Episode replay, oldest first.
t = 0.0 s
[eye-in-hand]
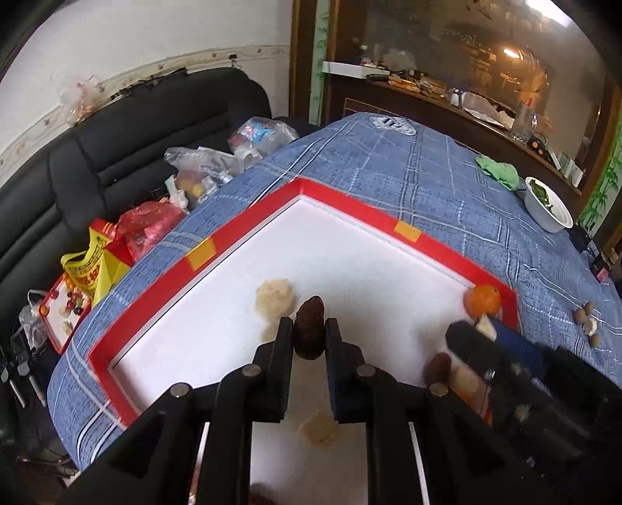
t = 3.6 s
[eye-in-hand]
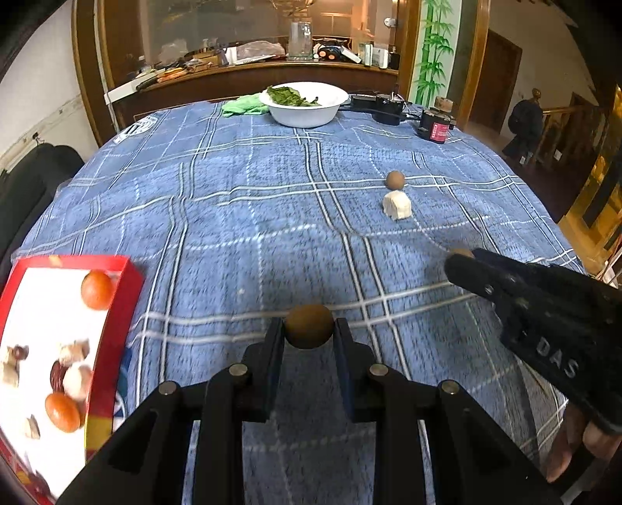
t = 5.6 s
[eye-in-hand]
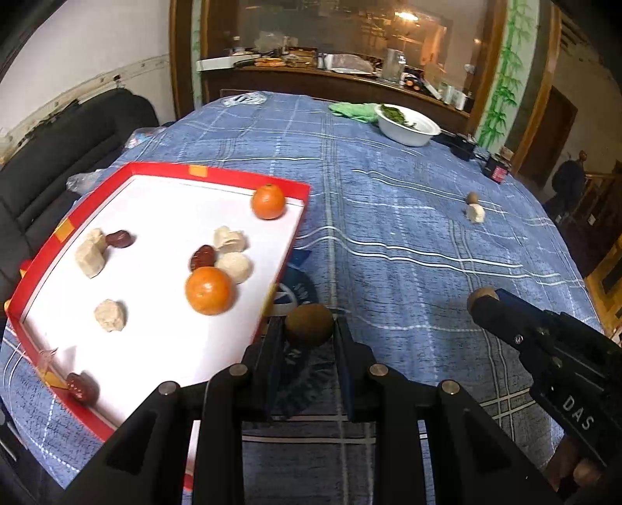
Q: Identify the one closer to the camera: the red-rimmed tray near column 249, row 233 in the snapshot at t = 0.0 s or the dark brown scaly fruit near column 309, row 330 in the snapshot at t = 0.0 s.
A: The dark brown scaly fruit.
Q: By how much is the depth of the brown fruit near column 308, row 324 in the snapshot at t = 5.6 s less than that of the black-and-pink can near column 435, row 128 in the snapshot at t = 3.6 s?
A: 215 millimetres.
